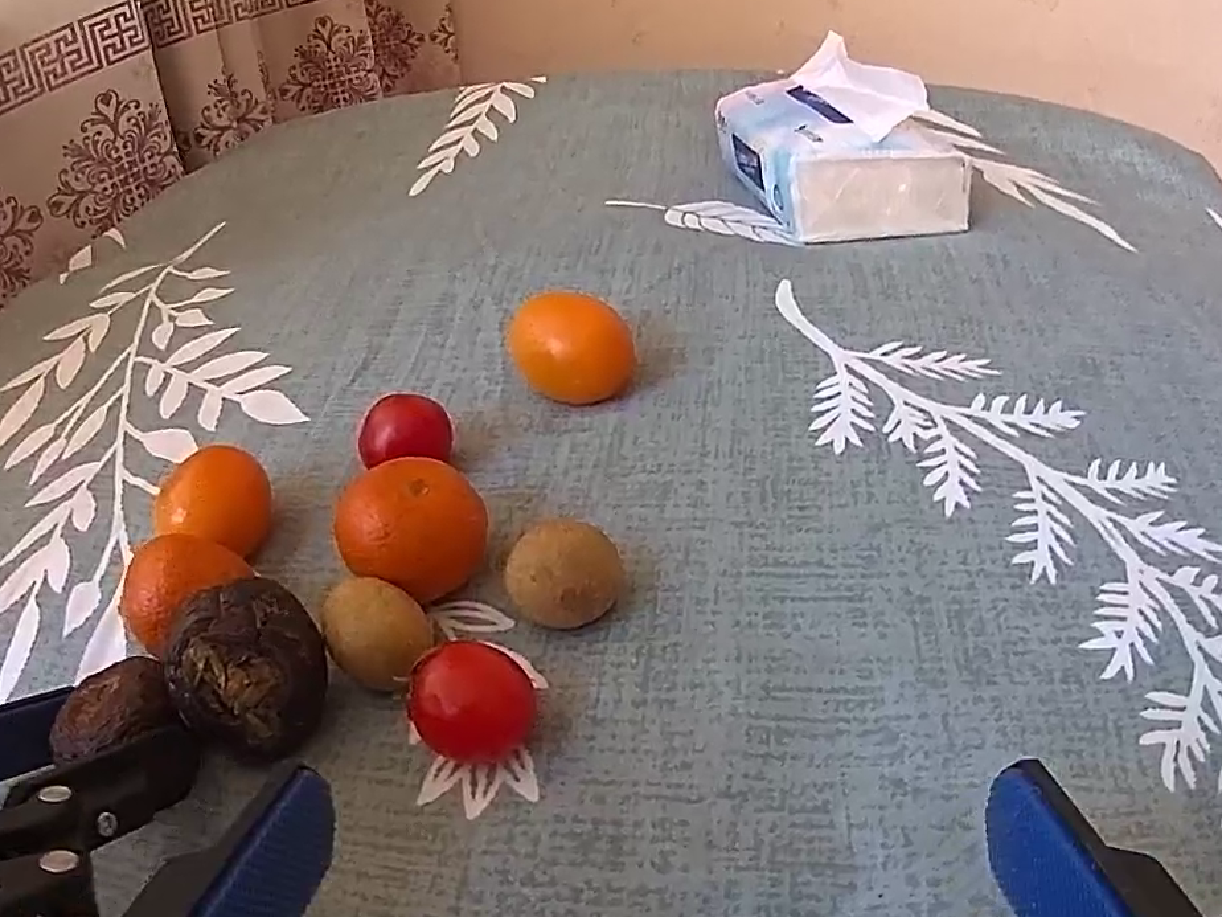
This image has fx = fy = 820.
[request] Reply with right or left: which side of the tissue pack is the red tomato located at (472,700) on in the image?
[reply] Left.
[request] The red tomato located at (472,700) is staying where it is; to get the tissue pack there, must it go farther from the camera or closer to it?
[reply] Closer.
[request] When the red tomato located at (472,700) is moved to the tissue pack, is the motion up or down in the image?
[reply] Up.
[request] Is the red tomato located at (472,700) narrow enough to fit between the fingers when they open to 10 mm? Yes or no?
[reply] No.
